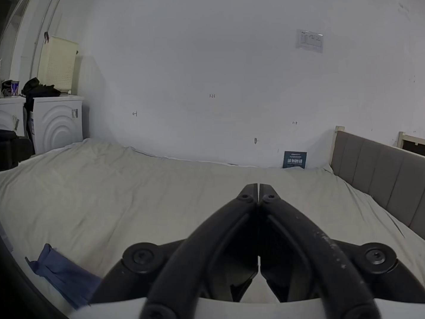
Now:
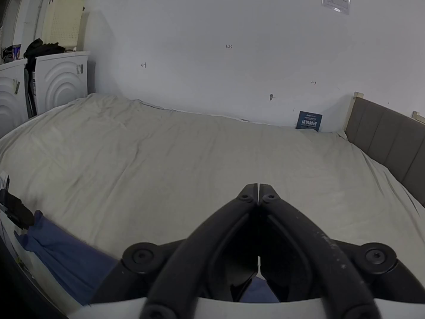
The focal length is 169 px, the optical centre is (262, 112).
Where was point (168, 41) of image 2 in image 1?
[156, 91]
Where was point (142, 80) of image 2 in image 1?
[134, 128]
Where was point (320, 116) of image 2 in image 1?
[304, 154]
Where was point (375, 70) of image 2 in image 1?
[354, 101]
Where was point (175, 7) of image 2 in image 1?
[161, 59]
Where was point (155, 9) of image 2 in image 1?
[143, 60]
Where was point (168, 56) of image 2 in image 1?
[157, 106]
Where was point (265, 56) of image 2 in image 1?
[247, 102]
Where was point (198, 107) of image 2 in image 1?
[188, 154]
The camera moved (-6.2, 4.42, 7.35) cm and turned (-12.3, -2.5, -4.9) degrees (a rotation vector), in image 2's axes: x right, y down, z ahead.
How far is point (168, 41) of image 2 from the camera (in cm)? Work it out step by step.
Match in image 1: (156, 91)
Lens distortion: too large to triangulate
Depth by eye ≈ 100.6 cm
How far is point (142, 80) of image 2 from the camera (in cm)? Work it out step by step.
Match in image 1: (134, 128)
Lens distortion: too large to triangulate
Depth by eye ≈ 106.7 cm
